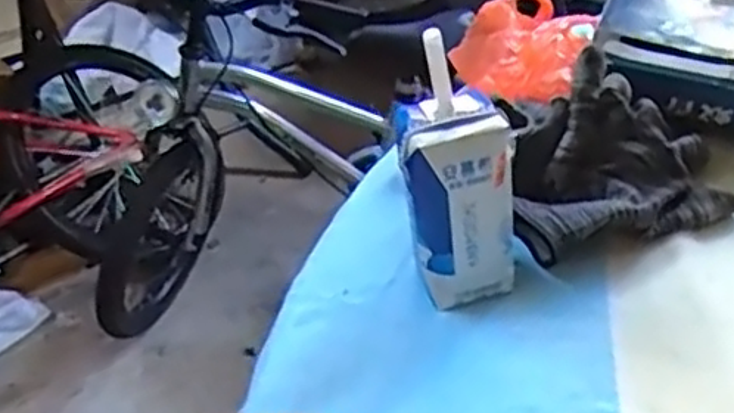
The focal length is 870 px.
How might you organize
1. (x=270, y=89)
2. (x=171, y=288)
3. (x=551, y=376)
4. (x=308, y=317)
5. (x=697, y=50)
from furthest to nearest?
(x=171, y=288), (x=270, y=89), (x=697, y=50), (x=308, y=317), (x=551, y=376)

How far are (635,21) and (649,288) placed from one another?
23.1 centimetres

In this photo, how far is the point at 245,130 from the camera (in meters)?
2.250

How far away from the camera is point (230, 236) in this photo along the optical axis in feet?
6.747

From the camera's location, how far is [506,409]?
0.394 m

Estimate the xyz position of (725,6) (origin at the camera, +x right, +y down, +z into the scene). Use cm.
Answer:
(27.1, -15.1, 63.6)

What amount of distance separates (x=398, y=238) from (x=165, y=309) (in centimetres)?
150.4

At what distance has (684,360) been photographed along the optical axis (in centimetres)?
40.4

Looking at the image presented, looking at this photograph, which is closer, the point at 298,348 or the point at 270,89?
the point at 298,348

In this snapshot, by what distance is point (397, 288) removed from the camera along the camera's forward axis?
0.476 m

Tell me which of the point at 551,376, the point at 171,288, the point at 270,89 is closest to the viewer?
the point at 551,376

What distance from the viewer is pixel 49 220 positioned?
182.9 cm

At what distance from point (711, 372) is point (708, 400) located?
18mm

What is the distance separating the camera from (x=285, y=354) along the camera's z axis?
1.444ft

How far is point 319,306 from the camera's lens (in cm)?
46.6

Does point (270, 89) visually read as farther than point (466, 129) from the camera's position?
Yes

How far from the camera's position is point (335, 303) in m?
0.467

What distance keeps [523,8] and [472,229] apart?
14.82 inches

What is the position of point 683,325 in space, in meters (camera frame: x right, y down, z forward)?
(0.157, 0.059, 0.422)

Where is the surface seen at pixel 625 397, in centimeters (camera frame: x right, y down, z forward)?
(11.8, 8.7, 38.9)

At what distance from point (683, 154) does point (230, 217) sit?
64.44 inches

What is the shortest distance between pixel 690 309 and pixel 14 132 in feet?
5.881

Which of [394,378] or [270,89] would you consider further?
[270,89]
